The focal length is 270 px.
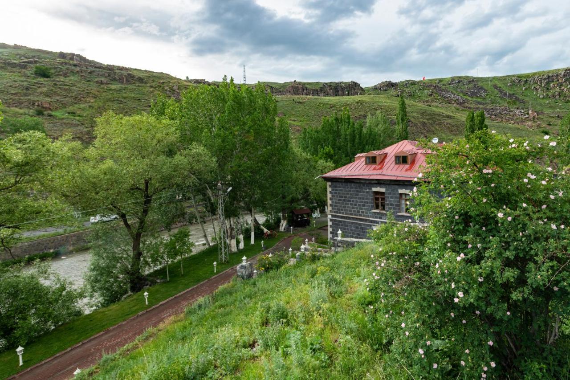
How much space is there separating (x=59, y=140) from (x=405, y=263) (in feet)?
73.1

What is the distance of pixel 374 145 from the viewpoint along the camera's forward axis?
135ft

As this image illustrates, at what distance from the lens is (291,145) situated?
3231cm

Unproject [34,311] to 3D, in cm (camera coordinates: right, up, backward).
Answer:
(-1259, -610, -1378)

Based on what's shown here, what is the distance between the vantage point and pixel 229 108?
22.2 metres

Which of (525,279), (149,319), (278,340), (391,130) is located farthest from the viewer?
(391,130)

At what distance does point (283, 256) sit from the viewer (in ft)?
56.3

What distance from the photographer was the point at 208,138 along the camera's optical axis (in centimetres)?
2150

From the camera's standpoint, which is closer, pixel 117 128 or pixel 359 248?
pixel 359 248

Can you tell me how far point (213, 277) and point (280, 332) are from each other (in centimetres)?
1439

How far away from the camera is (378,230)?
554cm

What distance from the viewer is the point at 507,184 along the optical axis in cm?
378

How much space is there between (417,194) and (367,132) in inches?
1499

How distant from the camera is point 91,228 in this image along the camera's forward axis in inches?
707

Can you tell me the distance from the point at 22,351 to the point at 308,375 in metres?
14.3

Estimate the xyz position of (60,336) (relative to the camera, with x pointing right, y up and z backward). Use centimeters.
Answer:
(-1119, -727, -1362)

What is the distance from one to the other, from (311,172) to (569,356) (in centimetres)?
3099

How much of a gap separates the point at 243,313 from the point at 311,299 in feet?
9.12

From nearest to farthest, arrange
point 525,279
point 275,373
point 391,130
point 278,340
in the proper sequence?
1. point 525,279
2. point 275,373
3. point 278,340
4. point 391,130

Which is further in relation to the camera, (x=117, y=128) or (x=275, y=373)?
(x=117, y=128)

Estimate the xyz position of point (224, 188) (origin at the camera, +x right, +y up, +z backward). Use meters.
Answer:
(-5.18, 0.11, -23.30)

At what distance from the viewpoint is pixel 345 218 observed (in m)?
21.8

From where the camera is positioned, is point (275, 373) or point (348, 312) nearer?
point (275, 373)
